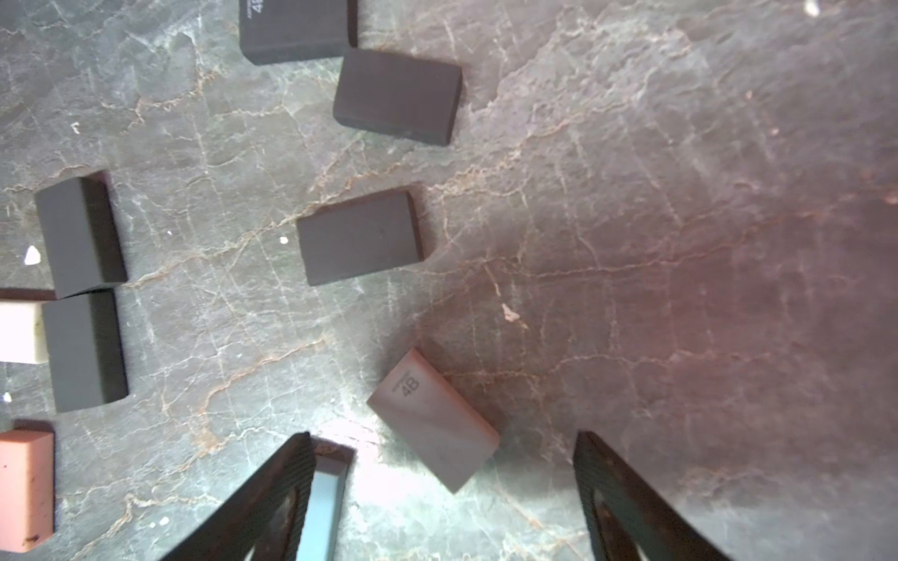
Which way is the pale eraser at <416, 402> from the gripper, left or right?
That's left.

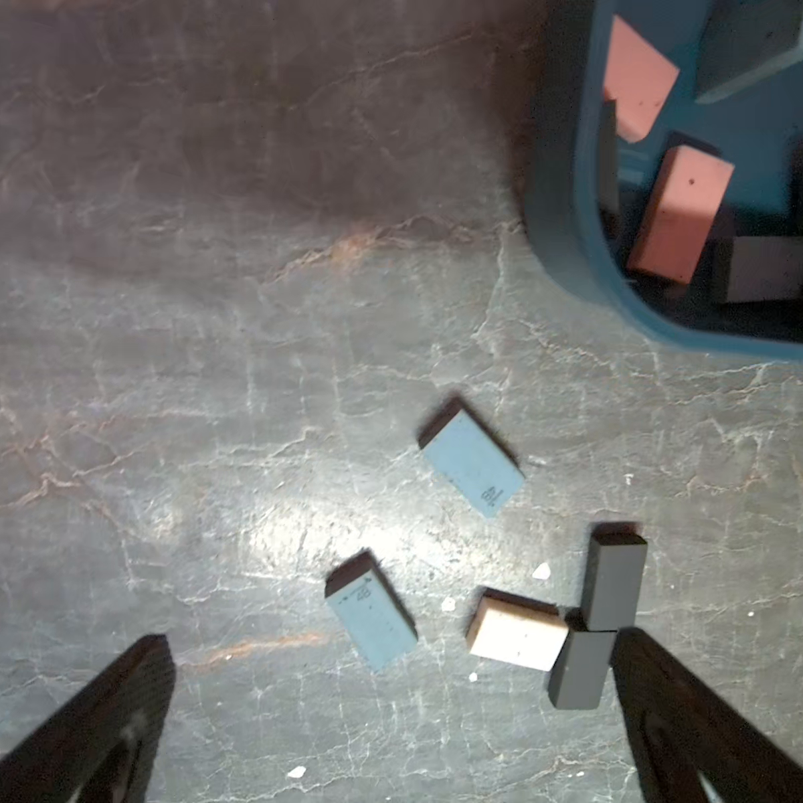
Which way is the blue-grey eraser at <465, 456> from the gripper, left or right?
That's right.

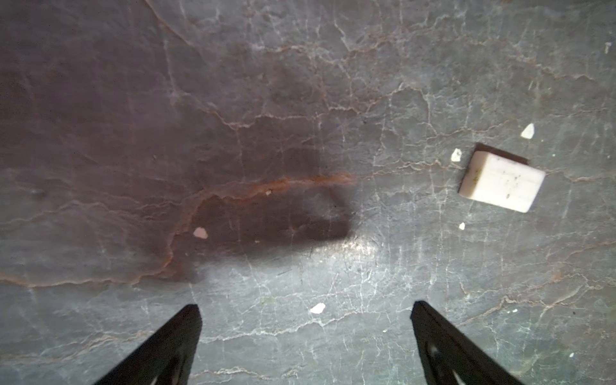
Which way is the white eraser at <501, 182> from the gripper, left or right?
That's right.

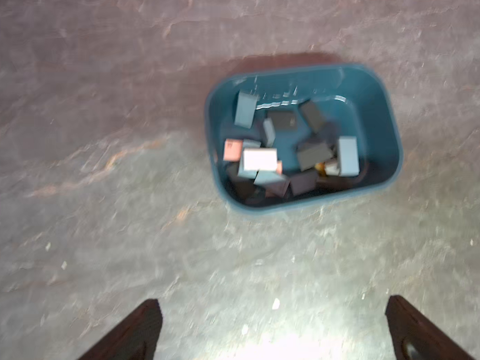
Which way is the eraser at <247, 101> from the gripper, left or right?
That's left.

